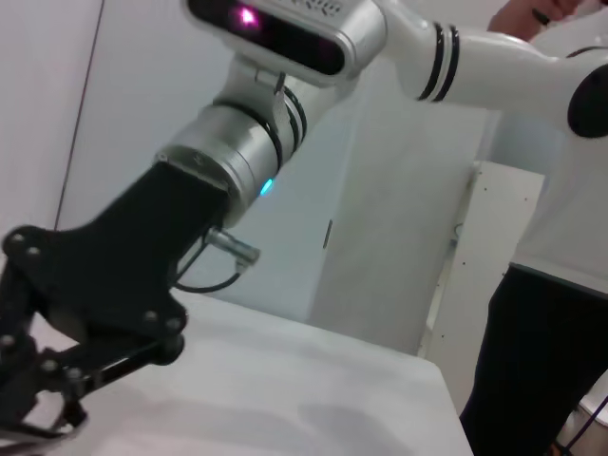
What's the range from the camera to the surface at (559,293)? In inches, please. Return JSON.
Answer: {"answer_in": 38.5}
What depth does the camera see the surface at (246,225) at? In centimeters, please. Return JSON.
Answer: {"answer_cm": 84.4}
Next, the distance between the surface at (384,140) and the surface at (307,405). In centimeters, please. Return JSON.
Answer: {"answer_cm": 120.0}
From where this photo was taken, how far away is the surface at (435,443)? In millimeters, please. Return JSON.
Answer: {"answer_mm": 542}
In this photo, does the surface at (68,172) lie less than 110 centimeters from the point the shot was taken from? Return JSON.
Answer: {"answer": true}
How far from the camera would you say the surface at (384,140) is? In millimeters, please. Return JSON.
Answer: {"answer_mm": 1650}
